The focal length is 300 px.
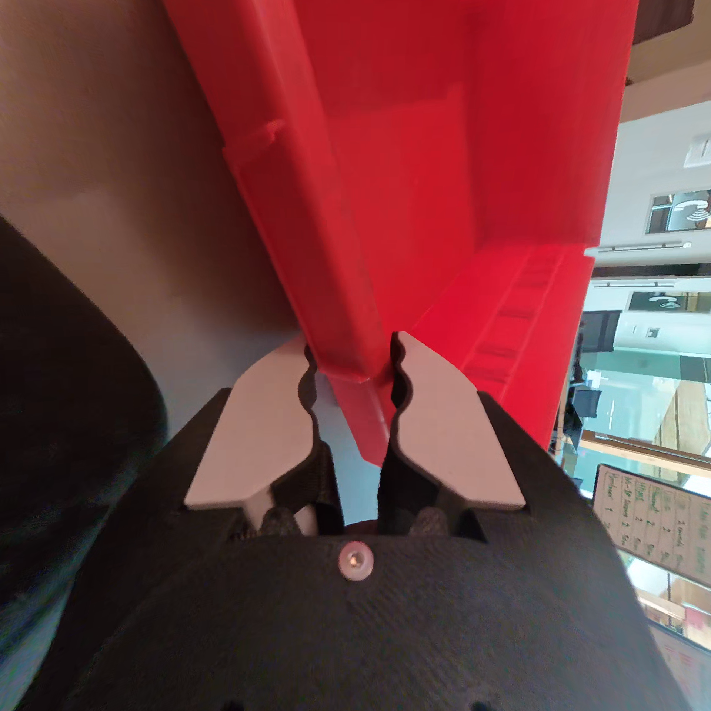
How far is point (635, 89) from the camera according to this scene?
11.197 ft

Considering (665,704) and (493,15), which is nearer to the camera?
(665,704)

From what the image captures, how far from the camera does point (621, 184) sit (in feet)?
11.303

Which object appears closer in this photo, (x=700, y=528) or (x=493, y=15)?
(x=493, y=15)

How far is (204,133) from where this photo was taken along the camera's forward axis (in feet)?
0.331

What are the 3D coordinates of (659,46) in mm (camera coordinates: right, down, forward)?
(3872, -3933, 3801)

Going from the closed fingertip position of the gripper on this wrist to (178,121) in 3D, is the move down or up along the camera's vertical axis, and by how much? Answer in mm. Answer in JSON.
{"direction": "up", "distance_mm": 66}

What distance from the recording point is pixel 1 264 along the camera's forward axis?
62mm

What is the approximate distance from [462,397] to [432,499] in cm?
3.4

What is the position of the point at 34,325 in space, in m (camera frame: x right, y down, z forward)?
(-0.070, -0.007, 0.065)

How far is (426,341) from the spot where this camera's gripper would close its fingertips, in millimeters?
88

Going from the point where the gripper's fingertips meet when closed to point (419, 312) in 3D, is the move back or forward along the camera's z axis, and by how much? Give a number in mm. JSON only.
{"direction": "forward", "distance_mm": 93}

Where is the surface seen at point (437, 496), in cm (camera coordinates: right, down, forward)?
(1.8, 3.1, 6.6)

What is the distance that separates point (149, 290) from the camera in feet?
0.309

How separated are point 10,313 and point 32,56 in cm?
6.2

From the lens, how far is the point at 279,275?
0.100m

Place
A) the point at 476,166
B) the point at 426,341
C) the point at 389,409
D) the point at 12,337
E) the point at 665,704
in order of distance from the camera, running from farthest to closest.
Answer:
the point at 476,166 → the point at 426,341 → the point at 389,409 → the point at 12,337 → the point at 665,704

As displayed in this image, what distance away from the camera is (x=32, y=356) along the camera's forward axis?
0.213 ft

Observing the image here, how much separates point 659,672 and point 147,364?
130mm

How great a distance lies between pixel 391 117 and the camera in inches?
6.82

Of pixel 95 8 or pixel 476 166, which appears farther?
pixel 476 166

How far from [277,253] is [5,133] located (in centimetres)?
6.4

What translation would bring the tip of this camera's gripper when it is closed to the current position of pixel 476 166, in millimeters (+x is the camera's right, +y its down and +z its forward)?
(113, -167, 133)

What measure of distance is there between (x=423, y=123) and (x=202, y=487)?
0.241 meters

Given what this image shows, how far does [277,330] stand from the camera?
13.5cm

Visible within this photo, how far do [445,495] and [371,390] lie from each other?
0.190 feet

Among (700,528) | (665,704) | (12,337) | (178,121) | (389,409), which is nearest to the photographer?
(665,704)
